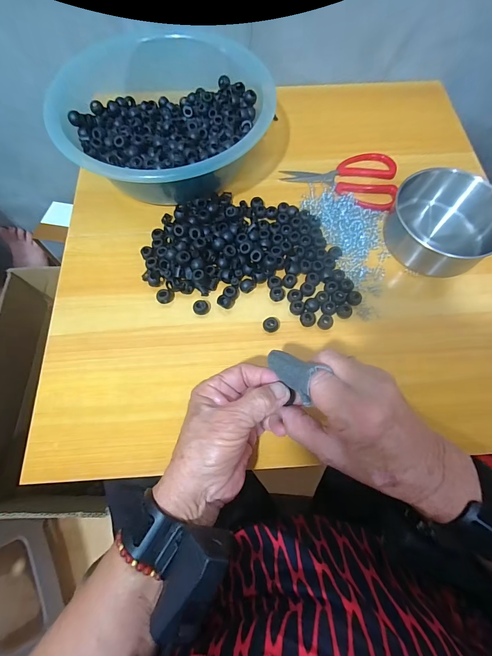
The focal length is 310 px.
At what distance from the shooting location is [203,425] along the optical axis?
0.246m

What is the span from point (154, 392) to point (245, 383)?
117 mm

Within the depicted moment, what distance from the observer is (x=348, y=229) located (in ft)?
1.337

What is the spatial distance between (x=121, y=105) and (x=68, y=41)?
0.106 m

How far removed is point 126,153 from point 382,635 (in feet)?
1.752

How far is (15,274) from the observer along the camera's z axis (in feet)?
2.148

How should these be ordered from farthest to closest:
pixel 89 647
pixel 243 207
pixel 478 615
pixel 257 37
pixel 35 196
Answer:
1. pixel 35 196
2. pixel 257 37
3. pixel 243 207
4. pixel 478 615
5. pixel 89 647

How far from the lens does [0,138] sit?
58.5 cm

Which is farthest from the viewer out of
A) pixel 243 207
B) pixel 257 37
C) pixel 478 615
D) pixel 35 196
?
pixel 35 196

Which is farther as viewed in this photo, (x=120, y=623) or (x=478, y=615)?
(x=478, y=615)

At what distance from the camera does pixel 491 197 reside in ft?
1.232

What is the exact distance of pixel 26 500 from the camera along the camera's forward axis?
68.3cm

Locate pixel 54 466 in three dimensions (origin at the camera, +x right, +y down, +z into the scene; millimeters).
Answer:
(-193, 139, 314)

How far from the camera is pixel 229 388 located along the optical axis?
0.921 feet

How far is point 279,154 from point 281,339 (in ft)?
0.994

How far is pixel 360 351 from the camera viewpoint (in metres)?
0.356

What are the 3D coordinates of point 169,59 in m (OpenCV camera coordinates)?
(-0.116, -0.405, 0.469)

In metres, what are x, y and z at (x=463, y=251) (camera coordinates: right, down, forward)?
(0.293, -0.104, 0.419)

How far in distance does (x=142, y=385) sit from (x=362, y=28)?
616 mm

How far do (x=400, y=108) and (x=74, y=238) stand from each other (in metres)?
0.568

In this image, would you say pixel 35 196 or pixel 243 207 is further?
pixel 35 196

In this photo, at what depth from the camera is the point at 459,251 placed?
42.2 centimetres

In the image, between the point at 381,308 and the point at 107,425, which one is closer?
the point at 107,425
